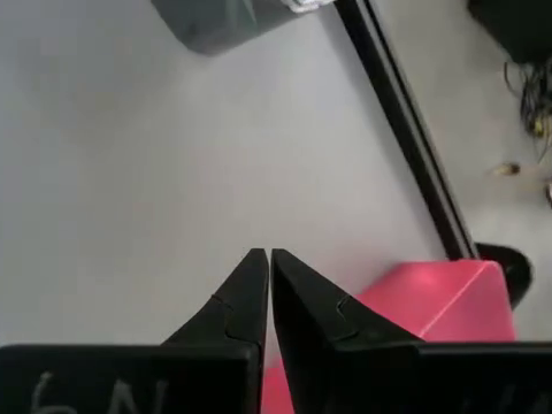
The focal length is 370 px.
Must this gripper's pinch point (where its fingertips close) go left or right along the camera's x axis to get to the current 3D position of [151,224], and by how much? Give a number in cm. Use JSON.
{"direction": "left", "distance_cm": 6.8}

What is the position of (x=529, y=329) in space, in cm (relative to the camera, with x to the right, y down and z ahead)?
(151.8, 73.7, 238.4)

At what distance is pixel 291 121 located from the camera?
0.252m

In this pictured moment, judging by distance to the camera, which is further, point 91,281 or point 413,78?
point 413,78

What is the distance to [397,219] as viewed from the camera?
0.315 meters

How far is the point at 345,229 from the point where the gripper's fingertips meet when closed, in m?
0.178

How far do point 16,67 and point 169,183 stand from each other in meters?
0.090

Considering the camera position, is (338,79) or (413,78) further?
(413,78)

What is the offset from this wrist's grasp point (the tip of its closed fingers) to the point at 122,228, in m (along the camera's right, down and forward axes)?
(-0.080, -0.007, 0.078)

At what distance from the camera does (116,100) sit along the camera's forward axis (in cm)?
18.5

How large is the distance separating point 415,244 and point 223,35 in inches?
9.31

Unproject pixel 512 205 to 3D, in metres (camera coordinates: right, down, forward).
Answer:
(1.342, -0.010, 2.249)

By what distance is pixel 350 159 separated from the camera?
0.283 m

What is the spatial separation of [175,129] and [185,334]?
0.163 m

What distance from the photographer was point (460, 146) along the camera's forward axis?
6.369 feet

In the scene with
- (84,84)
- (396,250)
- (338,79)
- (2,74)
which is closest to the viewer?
(2,74)

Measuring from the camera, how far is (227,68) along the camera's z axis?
223 mm

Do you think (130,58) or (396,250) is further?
(396,250)

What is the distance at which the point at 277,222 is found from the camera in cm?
24.5

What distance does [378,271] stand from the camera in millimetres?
302

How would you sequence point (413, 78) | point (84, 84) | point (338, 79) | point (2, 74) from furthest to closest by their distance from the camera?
point (413, 78), point (338, 79), point (84, 84), point (2, 74)

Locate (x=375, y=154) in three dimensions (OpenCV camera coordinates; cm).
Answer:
(7.7, -4.1, 29.9)

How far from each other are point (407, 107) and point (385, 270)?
12.9 cm

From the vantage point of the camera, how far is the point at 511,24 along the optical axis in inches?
78.05

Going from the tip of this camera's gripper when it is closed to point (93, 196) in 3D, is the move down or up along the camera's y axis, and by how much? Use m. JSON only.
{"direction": "up", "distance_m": 0.023}

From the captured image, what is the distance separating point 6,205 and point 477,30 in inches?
93.75

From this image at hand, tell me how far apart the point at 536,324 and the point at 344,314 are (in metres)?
2.934
